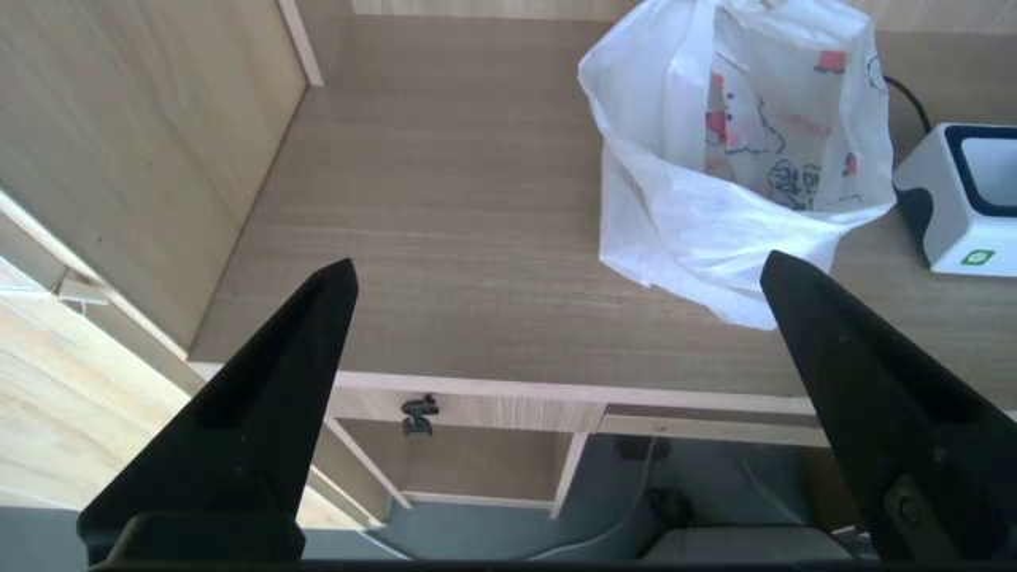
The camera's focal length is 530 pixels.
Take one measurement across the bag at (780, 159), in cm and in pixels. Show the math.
True span ≈ 20.5 cm
Edges: (602, 171), (891, 153)
Span in pixels = sqrt((891 - 602)^2 + (171 - 153)^2) = 290 px
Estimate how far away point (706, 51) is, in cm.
48.8
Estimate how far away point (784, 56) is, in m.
0.488
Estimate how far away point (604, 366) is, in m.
0.368
